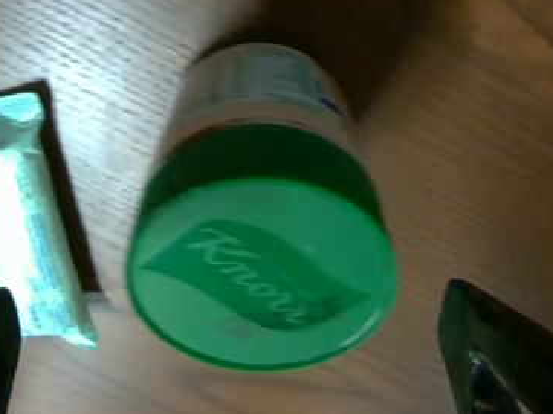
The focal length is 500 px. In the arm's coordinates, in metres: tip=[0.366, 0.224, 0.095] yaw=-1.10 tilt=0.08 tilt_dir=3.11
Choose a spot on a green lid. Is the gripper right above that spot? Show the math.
Green lid: at (263, 272)
Spot straight below the gripper: (223, 251)
Offset right in the image: about 0.009 m
Offset up in the image: about -0.007 m
Image right, in the arm's axes = (cos(yaw), sin(yaw)) = (cos(-1.10), sin(-1.10)) = (0.454, -0.891)
Image up, in the arm's axes = (-sin(yaw), cos(yaw)) = (0.891, 0.454)
Move = offset right * image right + offset up * image up = 0.009 * (0.454, -0.891) + (-0.007) * (0.891, 0.454) = (-0.002, -0.011) m
Target = tip + move = (0.366, 0.224) + (-0.002, -0.011) = (0.364, 0.213) m
Distance to move = sqrt((-0.002)^2 + (-0.011)^2) = 0.011 m
Lined up (within 0.02 m)? 0.011 < 0.02, so yes
